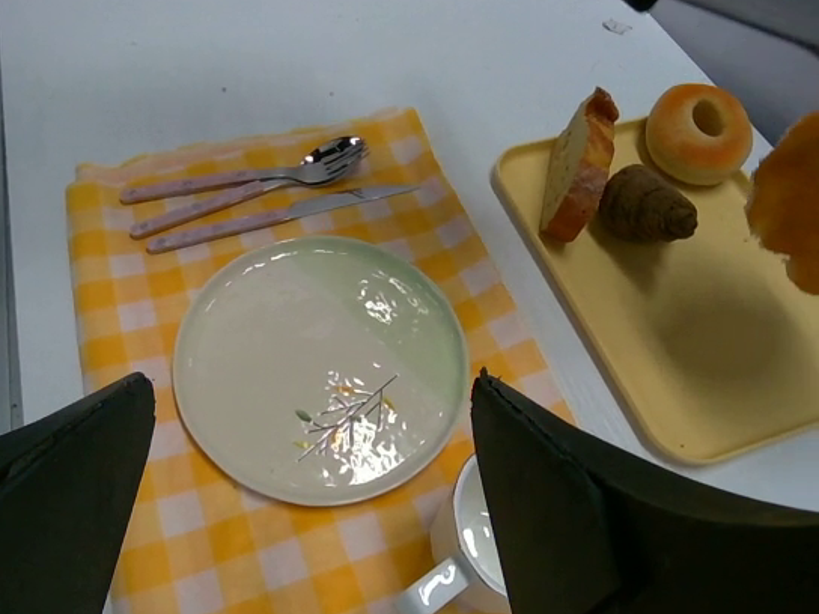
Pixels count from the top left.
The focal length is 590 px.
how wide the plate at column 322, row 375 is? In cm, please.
Something like 20.9 centimetres.
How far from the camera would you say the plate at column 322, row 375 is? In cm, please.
The depth is 42.0 centimetres.
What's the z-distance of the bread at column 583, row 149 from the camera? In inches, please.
17.5 inches from the camera.
